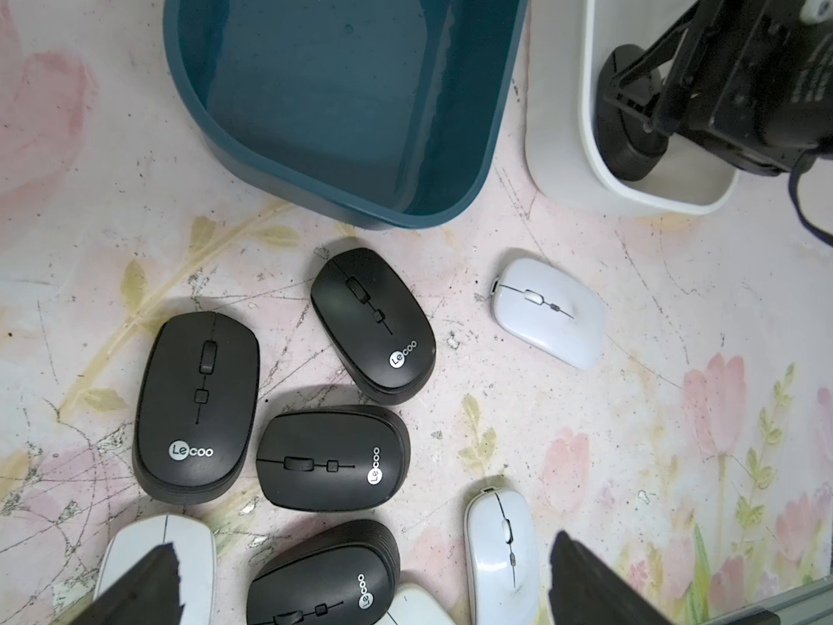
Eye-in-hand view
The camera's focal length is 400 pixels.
In reality, the glossy white mouse at 545,306 is 0.056 m wide.
In camera coordinates, the glossy white mouse at 545,306 has a depth of 0.288 m.
